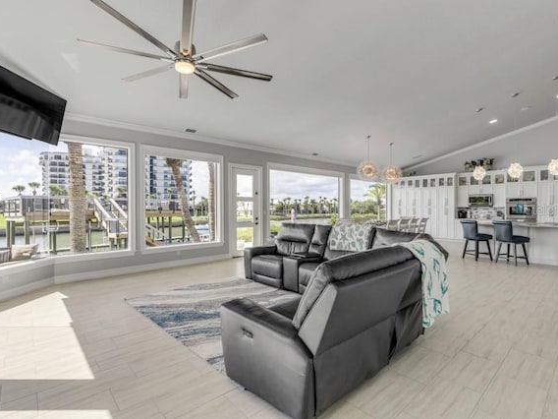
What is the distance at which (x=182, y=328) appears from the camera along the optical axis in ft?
9.80

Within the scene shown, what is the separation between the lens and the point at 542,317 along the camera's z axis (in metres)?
3.41

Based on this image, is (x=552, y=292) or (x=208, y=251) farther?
(x=208, y=251)

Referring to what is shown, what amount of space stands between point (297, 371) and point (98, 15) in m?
3.44

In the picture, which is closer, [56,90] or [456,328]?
[456,328]

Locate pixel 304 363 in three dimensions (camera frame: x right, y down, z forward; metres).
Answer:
(0.13, 0.83, 1.60)

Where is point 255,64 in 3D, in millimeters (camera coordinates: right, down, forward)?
(-300, -1845, 3777)

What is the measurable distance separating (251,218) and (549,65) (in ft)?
19.6

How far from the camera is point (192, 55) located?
2476 mm

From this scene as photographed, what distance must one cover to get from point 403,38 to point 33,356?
16.3ft

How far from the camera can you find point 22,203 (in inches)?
164

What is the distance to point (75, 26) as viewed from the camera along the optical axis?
2.85 meters

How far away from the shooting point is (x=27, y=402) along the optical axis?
1857 millimetres

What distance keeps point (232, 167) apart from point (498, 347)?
5443 millimetres

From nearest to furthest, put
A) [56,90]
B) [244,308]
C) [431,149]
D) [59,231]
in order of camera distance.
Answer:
[244,308] < [56,90] < [59,231] < [431,149]

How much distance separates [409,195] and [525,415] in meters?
8.74

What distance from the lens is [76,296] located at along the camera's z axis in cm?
391

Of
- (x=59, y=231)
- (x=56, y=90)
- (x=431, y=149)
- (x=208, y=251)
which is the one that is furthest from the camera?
(x=431, y=149)

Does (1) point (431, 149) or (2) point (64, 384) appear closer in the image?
(2) point (64, 384)

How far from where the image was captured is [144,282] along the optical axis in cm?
462

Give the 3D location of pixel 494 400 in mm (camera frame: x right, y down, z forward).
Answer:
(1383, 1229, 1961)

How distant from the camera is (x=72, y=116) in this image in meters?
4.58

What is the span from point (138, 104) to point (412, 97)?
15.3ft
